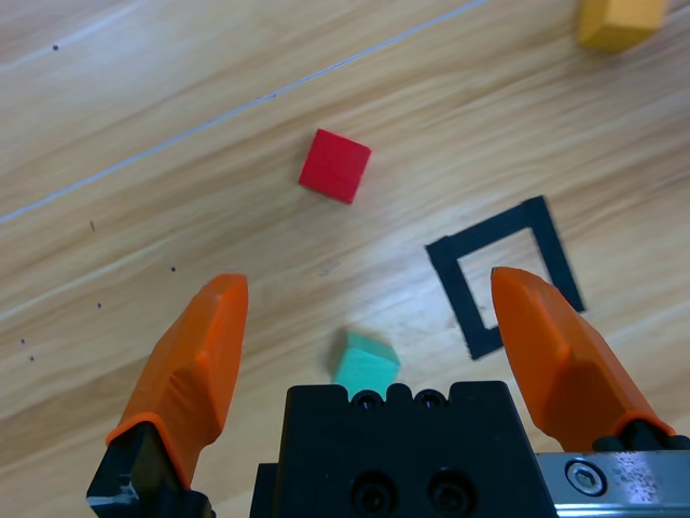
- In the real world, how wide is the red cube at x=333, y=165? Answer in a sentence.
- A grasp on the red cube at x=333, y=165 requires a jaw opening of about 4.1cm.
- Say the depth of the green cube at x=364, y=363. Answer in a sentence.
- The distance between the camera and the green cube at x=364, y=363 comes out to 30.2cm.
- Give me the range from the camera to the red cube at x=333, y=165. Answer in a sentence.
- Judging by eye, the red cube at x=333, y=165 is 28.8cm from the camera.
- How far back from the lens is the tape square? Answer in a sentence.
- The tape square has a depth from the camera of 33.5cm.
- Measure the straight-line distance from the tape square at x=492, y=229 to the green cube at x=364, y=363. Answer in a sentence.
- The green cube at x=364, y=363 lies at a distance from the tape square of about 14.5cm.
